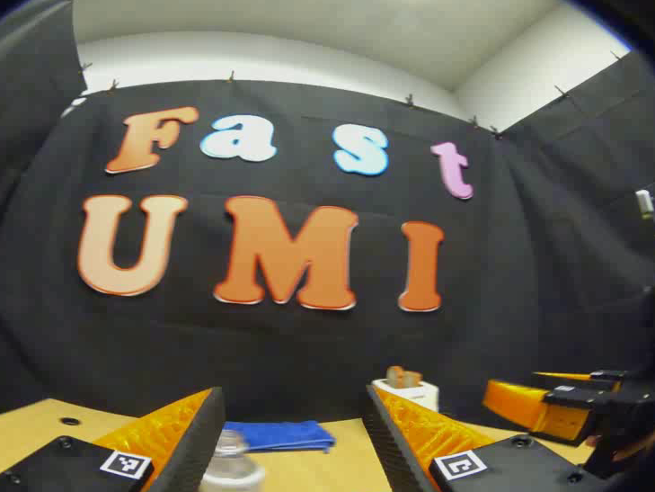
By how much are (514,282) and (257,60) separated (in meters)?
1.524

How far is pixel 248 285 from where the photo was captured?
636 millimetres

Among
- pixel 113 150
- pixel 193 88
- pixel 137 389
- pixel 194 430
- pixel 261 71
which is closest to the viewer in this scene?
pixel 194 430

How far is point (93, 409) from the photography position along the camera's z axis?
1.363ft

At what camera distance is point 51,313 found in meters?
0.439

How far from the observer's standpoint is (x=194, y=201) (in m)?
0.644

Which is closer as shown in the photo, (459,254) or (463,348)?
(463,348)

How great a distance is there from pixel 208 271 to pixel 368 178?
1.704ft

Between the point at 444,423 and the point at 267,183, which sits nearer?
the point at 444,423

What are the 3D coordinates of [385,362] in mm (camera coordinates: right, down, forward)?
(160, 344, 690)

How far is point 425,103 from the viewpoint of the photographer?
4.495 feet

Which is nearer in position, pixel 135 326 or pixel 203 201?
pixel 135 326

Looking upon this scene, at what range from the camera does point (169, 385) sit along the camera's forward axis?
51.2 centimetres

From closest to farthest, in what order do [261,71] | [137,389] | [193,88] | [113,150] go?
[137,389]
[113,150]
[193,88]
[261,71]

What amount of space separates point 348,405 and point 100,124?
1.241 meters

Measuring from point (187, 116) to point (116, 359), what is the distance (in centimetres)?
80.6

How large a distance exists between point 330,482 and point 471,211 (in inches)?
33.29

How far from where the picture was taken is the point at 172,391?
50.9 cm

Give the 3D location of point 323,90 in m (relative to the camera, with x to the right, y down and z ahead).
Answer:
(0.005, -0.628, 0.885)

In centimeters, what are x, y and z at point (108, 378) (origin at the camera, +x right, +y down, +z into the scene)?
(-50.6, 34.5, 45.6)

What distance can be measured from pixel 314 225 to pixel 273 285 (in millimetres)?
199

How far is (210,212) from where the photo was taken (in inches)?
25.61

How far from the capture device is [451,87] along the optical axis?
1.522 metres
